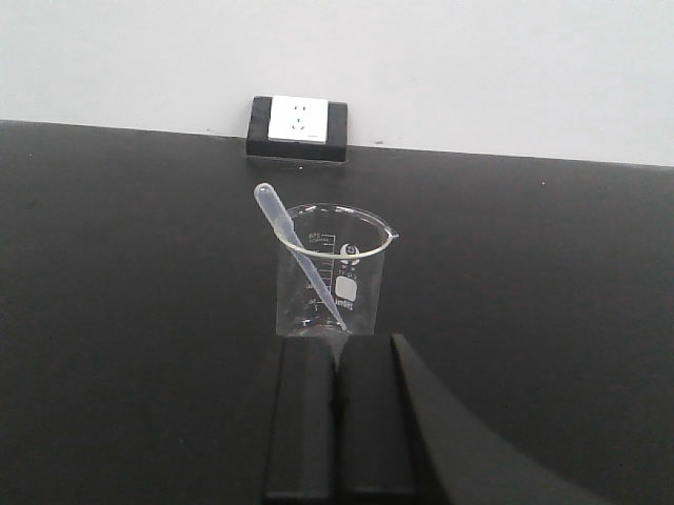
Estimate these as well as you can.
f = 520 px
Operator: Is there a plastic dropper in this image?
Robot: yes
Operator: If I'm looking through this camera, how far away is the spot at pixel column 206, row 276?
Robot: 44.4 centimeters
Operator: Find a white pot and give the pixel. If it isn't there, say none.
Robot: none
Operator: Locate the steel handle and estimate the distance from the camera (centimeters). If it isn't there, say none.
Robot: none
